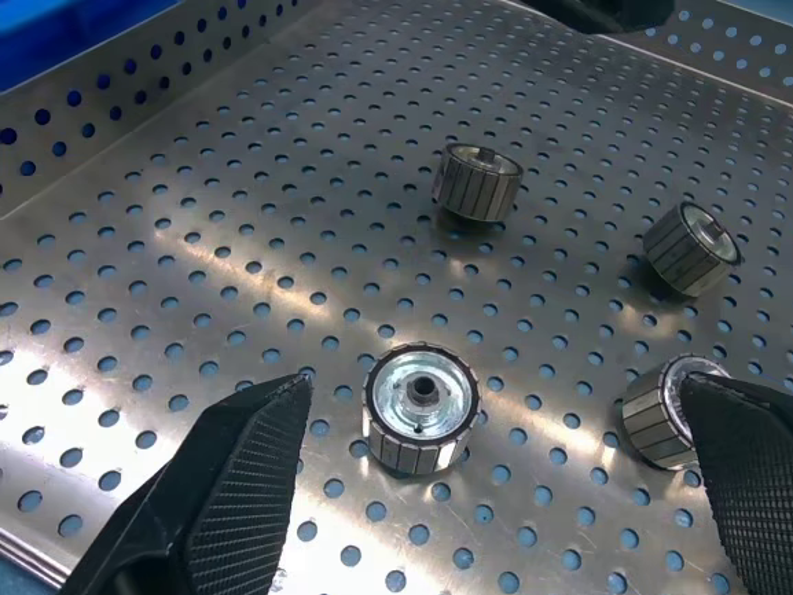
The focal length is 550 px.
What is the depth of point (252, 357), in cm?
20.7
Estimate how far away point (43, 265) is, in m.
0.215
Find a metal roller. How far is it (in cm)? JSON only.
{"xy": [477, 182], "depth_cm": 24.3}
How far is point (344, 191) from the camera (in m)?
0.266
